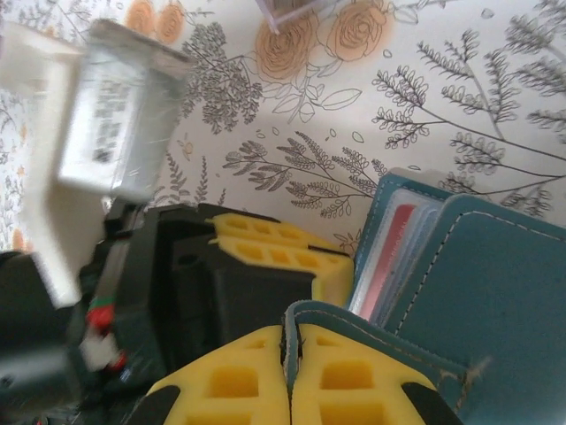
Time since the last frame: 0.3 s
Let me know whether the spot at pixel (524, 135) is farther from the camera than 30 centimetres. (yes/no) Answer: No.
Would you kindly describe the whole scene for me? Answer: A gripper with yellow ribbed fingers is pinching the edge of a dark teal, stitched wallet-like item with cards inside. On the left is another black and yellow mechanical part, with blurry white and silvery pieces near it. The surface beneath has a pale pattern of leafy sprigs and orange flowers.
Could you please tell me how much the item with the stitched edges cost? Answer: I'm sorry, but the price can't be determined from this photo.
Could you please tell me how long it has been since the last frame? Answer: It has been 0.3 s.
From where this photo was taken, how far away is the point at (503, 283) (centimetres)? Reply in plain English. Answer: 10.1 centimetres from the camera.
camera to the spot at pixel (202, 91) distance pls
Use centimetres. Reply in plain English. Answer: 21.8 centimetres.
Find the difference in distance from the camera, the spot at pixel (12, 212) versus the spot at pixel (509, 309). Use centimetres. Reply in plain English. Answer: Something like 33.4 centimetres.
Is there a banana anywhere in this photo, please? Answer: No, there isn't.
